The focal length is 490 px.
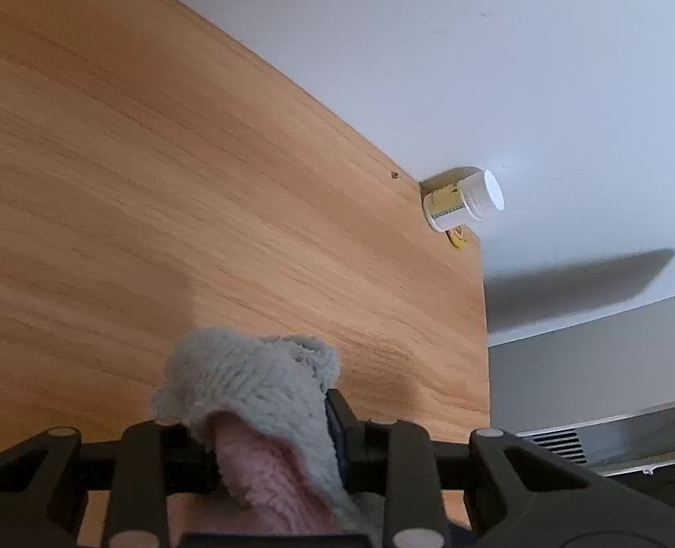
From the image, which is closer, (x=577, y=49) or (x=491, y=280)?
(x=577, y=49)

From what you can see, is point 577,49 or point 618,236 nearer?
point 577,49

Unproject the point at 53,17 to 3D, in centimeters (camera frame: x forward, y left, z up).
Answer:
(20.7, 15.2, 14.5)

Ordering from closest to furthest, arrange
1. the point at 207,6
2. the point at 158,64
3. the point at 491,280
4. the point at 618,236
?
the point at 158,64
the point at 207,6
the point at 618,236
the point at 491,280

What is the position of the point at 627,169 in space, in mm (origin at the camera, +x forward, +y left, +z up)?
(424, -298, 105)

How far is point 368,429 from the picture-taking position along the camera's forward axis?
10.2 centimetres

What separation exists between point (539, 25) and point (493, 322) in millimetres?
549

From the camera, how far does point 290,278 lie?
0.298 meters

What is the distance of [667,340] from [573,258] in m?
0.171

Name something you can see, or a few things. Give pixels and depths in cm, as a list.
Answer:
- cloth (252, 397): 9.8 cm

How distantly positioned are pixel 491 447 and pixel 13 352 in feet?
0.577

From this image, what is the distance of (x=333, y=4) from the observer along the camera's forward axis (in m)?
0.295

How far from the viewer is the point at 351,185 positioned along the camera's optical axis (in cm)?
37.9

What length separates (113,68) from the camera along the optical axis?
233 millimetres

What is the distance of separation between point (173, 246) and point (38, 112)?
0.099 metres

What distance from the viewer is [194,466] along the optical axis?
9.3 centimetres

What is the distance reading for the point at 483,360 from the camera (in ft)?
1.593

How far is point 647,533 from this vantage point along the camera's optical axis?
0.180 feet
